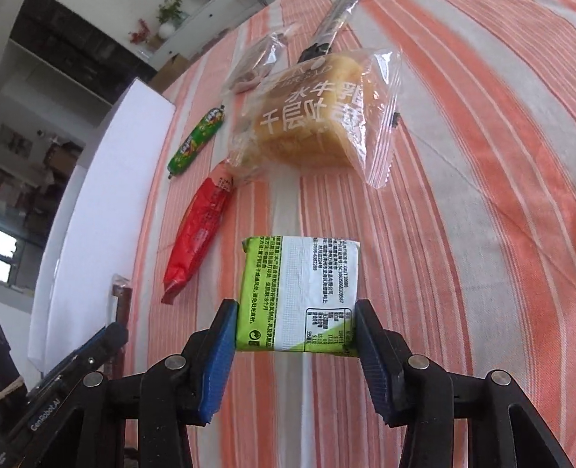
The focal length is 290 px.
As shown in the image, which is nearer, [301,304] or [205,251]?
[301,304]

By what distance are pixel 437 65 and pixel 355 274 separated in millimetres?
170

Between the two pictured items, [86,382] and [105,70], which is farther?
[105,70]

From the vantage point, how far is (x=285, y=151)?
183 millimetres

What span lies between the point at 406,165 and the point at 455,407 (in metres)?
0.131

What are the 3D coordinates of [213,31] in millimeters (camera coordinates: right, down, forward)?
(-739, -1976, 2248)

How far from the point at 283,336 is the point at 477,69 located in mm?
204

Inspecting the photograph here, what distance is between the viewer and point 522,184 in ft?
0.354

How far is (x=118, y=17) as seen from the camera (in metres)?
1.988

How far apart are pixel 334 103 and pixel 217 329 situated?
12.5cm

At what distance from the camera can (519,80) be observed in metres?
0.120

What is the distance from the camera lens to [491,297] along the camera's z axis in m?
0.103

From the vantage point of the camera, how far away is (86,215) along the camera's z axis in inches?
11.04

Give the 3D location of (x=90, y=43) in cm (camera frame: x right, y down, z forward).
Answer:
(-216.8, -207.1, 205.8)

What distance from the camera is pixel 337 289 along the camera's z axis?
111mm

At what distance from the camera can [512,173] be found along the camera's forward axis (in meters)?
0.113

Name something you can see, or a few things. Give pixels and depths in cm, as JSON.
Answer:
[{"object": "dark stick", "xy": [339, 22], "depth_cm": 24.2}, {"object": "bagged bread", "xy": [321, 120], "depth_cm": 14.7}, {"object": "red packet", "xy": [199, 227], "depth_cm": 22.0}]

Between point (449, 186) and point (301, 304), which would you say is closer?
point (301, 304)
